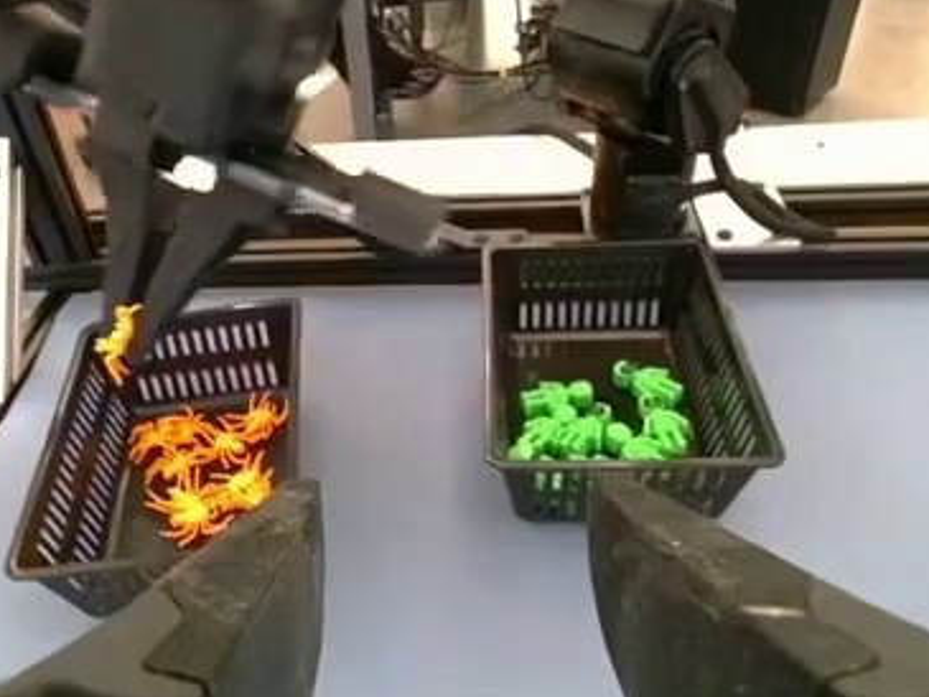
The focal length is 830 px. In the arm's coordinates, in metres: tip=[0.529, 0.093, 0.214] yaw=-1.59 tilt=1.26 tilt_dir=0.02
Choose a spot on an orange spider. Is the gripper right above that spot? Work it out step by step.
Orange spider: at (176, 502)
Spot straight below the gripper: below the picture
Offset right in the picture ≈ -0.125 m
Offset up in the picture ≈ 0.194 m
Picture right, in the arm's axes = (cos(yaw), sin(yaw)) = (cos(-1.59), sin(-1.59)) = (-0.019, -1.000)
Picture up, in the arm's axes = (-sin(yaw), cos(yaw)) = (1.000, -0.019)
Move = offset right × picture right + offset up × picture up = -0.125 × (-0.019, -1.000) + 0.194 × (1.000, -0.019) = (0.196, 0.121) m
New position = tip + move = (0.529, 0.093) + (0.196, 0.121) = (0.725, 0.214) m
Distance to move = √(0.196² + 0.121²) = 0.230 m
Lined up (within 0.02 m)? 0.230 ≥ 0.02, so no
